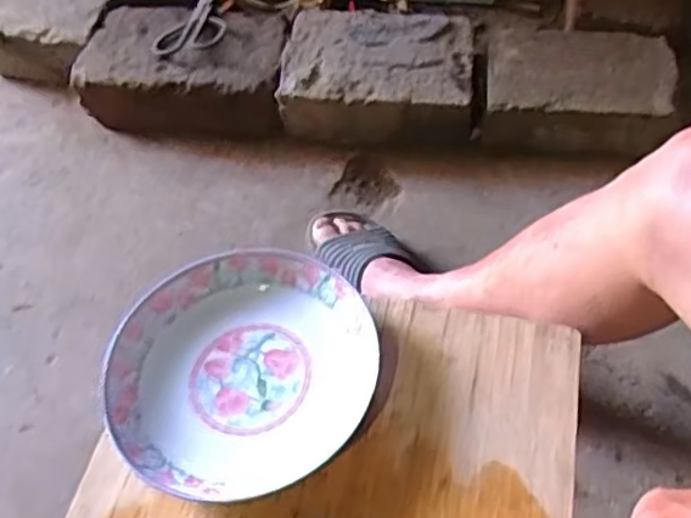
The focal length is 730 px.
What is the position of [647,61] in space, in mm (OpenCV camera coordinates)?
(445, -292, 1003)

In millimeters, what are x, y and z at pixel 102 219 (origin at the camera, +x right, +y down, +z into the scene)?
(-312, -55, 1010)

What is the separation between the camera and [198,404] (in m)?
0.518

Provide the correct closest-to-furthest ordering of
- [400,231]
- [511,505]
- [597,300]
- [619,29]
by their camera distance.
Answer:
[511,505] < [597,300] < [400,231] < [619,29]

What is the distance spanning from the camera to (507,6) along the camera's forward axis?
1225 millimetres

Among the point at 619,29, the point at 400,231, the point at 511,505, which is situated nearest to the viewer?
the point at 511,505

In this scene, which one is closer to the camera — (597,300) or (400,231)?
(597,300)

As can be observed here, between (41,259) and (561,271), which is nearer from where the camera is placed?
(561,271)

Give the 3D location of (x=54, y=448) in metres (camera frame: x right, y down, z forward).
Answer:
(-0.299, 0.195, 0.835)

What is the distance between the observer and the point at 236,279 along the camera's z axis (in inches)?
22.00

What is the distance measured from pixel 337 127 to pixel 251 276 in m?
0.518

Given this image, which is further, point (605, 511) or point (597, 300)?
point (605, 511)

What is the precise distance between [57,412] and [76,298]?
144mm

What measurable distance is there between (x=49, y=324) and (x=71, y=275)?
0.225 feet

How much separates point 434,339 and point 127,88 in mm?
701

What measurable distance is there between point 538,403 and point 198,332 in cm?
24.6

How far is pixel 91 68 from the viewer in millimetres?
1069

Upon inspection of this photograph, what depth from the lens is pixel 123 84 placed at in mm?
1051

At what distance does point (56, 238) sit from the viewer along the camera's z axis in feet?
3.272

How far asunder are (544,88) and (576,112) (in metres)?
0.057

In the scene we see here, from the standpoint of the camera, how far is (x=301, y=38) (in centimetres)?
106.8

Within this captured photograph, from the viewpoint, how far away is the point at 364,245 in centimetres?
87.1

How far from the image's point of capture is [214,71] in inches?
41.22
